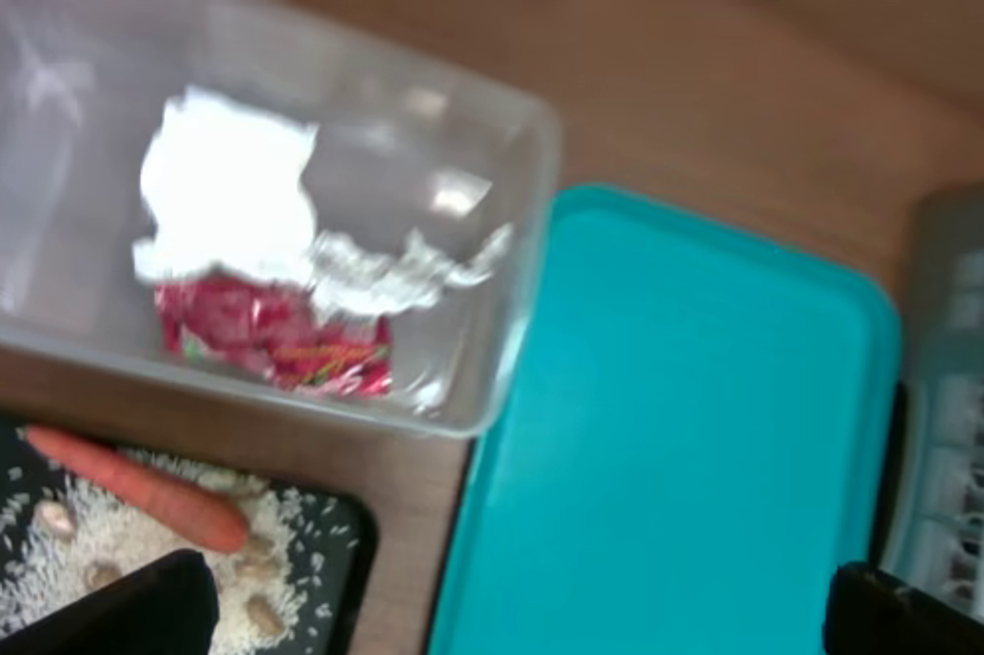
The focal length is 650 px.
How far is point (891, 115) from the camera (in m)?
0.538
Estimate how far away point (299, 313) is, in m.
0.382
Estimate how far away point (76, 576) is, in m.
0.355
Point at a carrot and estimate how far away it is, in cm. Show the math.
Position in the image: (196, 513)
Edge pixels: (27, 430), (247, 540)
Span in the image = sqrt((247 - 27)^2 + (540 - 430)^2) = 246 px
Physical span: about 12.9 cm
Depth = focal length * physical span / span in the image = 650 * 12.9 / 246 = 34.1 cm
